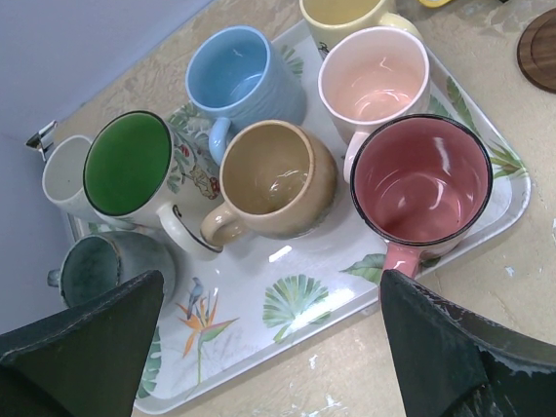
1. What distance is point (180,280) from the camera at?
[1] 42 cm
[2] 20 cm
1
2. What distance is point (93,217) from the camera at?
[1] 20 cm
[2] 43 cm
2
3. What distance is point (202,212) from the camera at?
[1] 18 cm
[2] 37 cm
2
